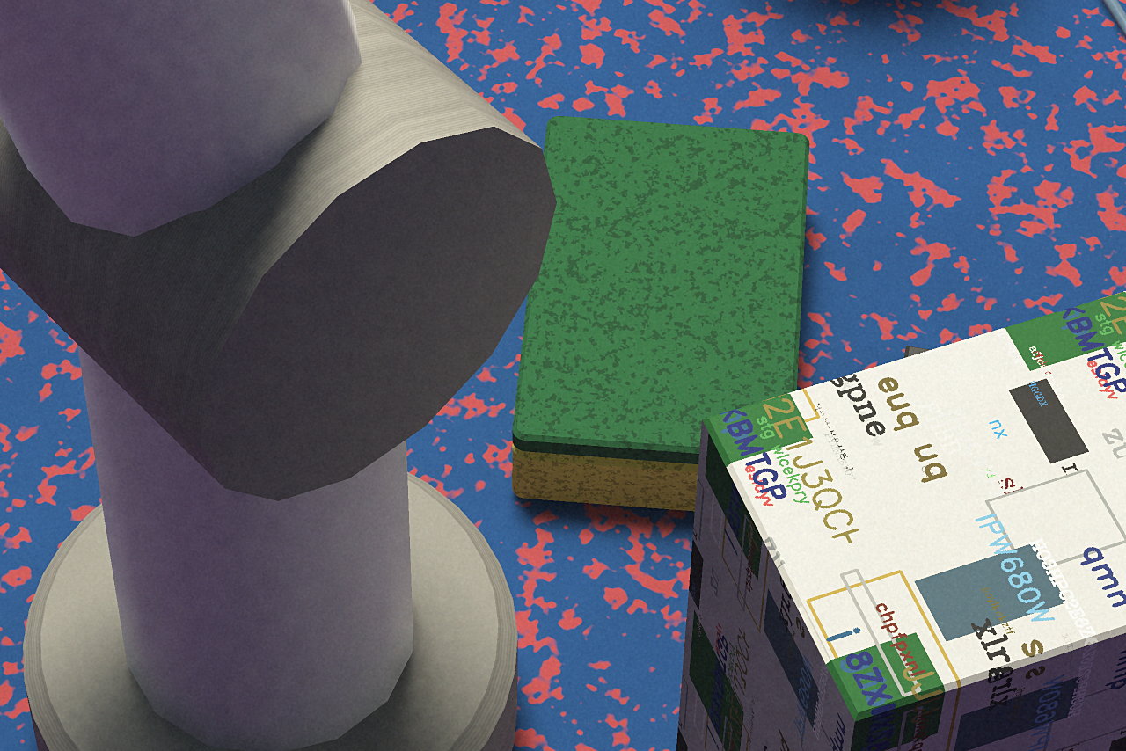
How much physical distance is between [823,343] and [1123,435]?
0.271m

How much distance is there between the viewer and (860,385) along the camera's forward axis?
54.5 centimetres

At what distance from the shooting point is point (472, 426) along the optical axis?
0.793 m

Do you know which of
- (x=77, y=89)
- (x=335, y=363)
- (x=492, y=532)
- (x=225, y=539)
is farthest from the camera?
(x=492, y=532)

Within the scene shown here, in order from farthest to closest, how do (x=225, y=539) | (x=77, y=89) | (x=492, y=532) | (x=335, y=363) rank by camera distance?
(x=492, y=532) → (x=225, y=539) → (x=335, y=363) → (x=77, y=89)

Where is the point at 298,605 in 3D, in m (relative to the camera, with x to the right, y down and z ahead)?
(-0.050, 0.043, 0.661)

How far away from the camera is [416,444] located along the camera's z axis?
790 millimetres

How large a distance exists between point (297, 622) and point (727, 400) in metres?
0.140

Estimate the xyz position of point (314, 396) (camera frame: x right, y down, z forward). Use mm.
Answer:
(-41, 3, 586)

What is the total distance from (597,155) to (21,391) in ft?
0.466

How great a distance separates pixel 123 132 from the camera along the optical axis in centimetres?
53.9

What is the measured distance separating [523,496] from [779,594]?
0.833 ft

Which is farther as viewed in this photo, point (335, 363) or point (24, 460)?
point (24, 460)

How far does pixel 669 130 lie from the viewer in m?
0.814

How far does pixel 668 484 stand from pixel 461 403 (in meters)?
0.056

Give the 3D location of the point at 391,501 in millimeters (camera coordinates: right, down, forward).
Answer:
(-32, 24, 662)

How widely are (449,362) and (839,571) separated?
0.363 feet

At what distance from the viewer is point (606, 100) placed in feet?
2.798

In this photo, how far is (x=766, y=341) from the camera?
777 mm

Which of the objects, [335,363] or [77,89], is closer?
[77,89]

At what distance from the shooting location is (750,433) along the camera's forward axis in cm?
53.9

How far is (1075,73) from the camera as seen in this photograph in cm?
86.0
